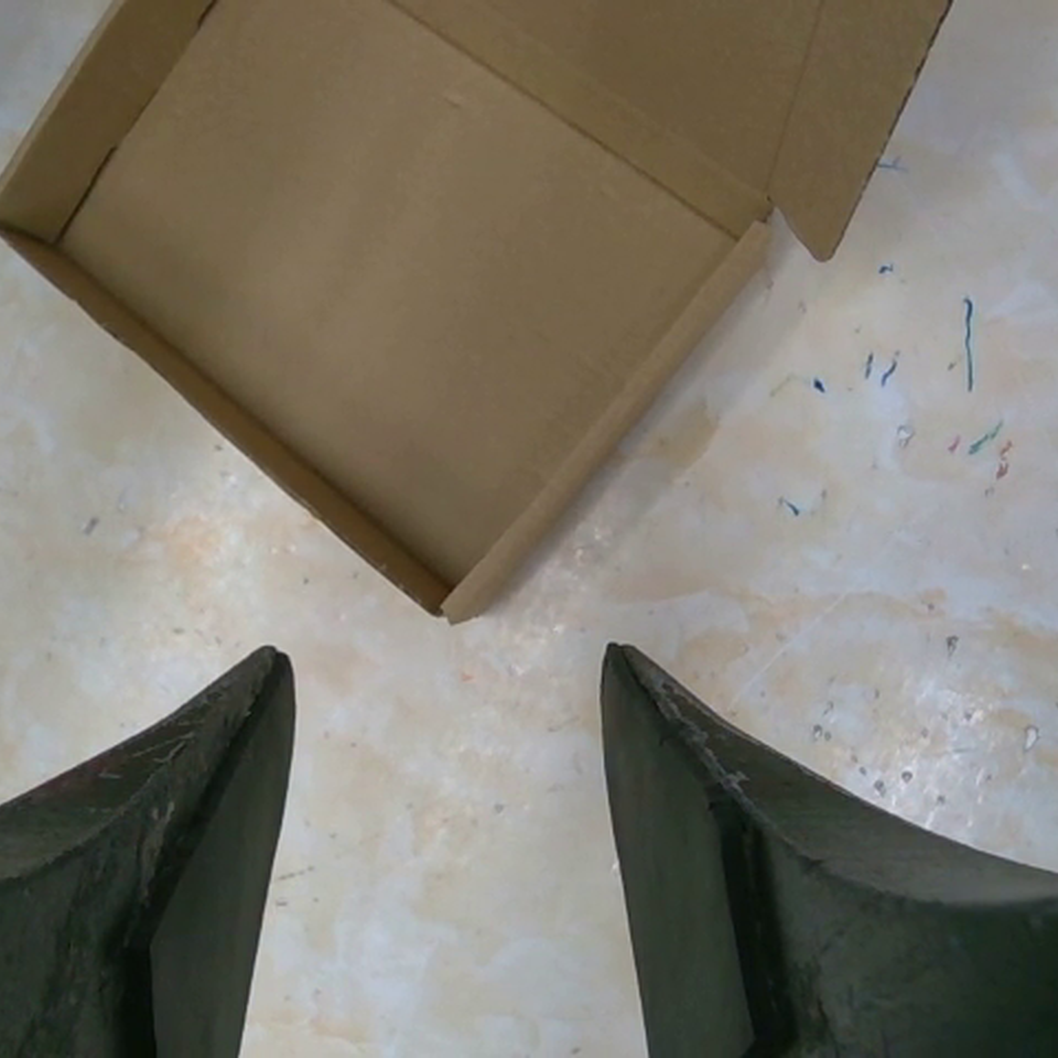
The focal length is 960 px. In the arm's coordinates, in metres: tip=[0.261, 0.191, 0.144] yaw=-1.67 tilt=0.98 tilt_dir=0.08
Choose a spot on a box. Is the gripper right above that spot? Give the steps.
Box: pixel (397, 210)
Where the gripper would land: (574, 644)
Error right in the picture ≈ -0.052 m
Error up in the picture ≈ 0.132 m
Picture right, in the arm's axes = (cos(yaw), sin(yaw)) = (cos(-1.67), sin(-1.67)) = (-0.099, -0.995)
Picture up, in the arm's axes = (-sin(yaw), cos(yaw)) = (0.995, -0.099)
Move = error right × picture right + error up × picture up = -0.052 × (-0.099, -0.995) + 0.132 × (0.995, -0.099) = (0.136, 0.039) m
Target = tip + move = (0.261, 0.191) + (0.136, 0.039) = (0.397, 0.230) m
Distance to move = √(0.136² + 0.039²) = 0.141 m
Lined up (within 0.02 m)? 0.141 ≥ 0.02, so no
